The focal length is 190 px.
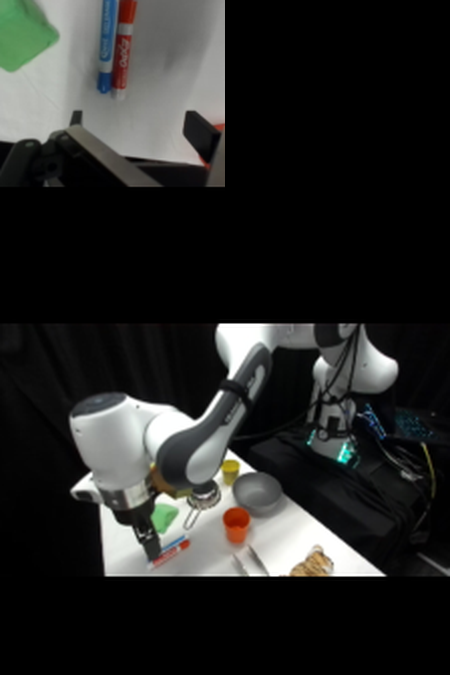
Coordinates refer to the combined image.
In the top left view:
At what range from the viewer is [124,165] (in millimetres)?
84

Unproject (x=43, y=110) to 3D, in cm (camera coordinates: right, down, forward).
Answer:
(-9.6, -0.3, 26.0)

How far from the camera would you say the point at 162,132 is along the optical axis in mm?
288

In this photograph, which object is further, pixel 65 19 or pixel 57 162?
pixel 65 19

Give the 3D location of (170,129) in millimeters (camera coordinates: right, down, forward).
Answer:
(82, 23, 286)

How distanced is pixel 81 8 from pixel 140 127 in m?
0.176

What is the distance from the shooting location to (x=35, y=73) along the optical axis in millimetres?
234

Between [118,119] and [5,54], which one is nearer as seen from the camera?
[5,54]

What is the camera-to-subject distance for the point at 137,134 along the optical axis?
28.8cm

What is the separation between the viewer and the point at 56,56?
224mm

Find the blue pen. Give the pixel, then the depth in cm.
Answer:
(106, 45), 20.7 cm

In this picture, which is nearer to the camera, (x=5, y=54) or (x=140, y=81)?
(x=5, y=54)

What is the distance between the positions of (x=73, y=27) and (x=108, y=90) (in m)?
0.087

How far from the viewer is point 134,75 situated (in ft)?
0.794

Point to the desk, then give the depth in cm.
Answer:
[179, 37], 22.2 cm

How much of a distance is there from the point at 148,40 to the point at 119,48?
1.49 inches

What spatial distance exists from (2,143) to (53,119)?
0.298 ft

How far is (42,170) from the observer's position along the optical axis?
102 millimetres

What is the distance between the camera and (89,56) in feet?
0.743
